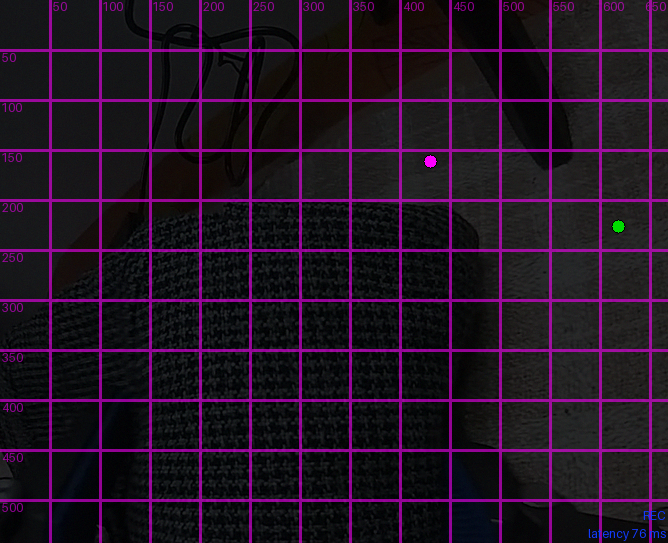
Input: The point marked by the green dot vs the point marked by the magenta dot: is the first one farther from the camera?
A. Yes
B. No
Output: B
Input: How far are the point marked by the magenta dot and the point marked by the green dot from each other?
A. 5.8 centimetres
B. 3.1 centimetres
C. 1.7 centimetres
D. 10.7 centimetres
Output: A
